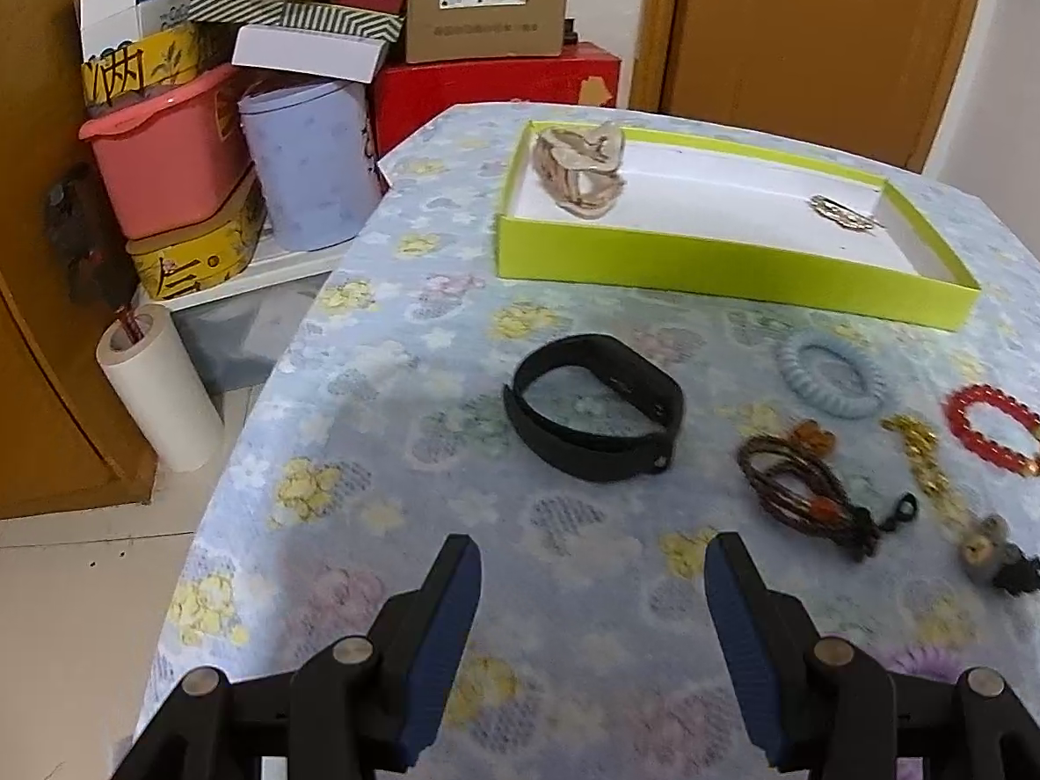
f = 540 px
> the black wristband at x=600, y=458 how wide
66 mm.
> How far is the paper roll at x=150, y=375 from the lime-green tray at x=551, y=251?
675 mm.
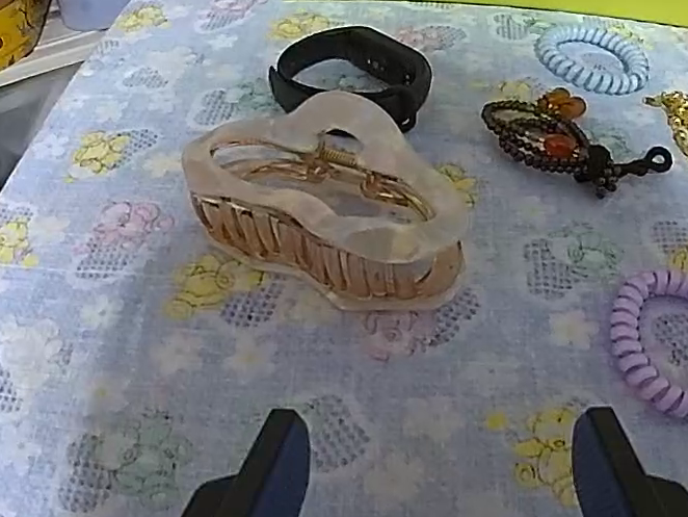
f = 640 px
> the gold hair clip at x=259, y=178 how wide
56 mm.
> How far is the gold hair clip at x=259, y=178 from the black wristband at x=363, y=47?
100 mm.
